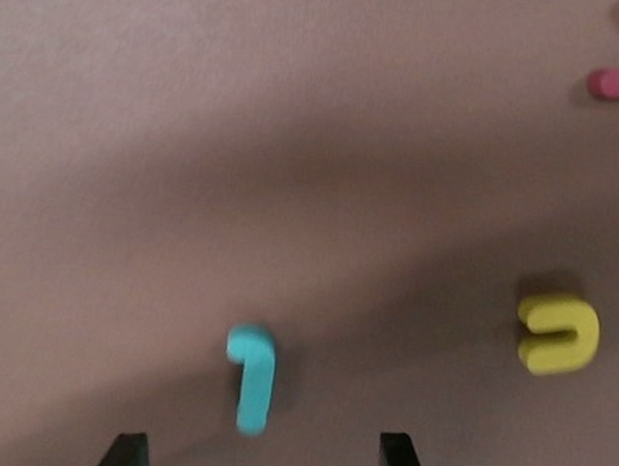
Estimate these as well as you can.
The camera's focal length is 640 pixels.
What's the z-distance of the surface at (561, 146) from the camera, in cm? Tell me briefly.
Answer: The depth of the surface at (561, 146) is 19.3 cm.
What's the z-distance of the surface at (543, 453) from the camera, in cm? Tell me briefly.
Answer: The surface at (543, 453) has a depth from the camera of 21.9 cm.
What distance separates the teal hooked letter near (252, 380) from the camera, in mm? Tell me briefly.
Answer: From the lens, the teal hooked letter near (252, 380) is about 193 mm away.
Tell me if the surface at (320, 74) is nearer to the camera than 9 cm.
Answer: no
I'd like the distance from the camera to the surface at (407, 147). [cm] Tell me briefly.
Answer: The surface at (407, 147) sits 18.8 cm from the camera.
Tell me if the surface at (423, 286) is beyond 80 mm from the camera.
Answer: yes
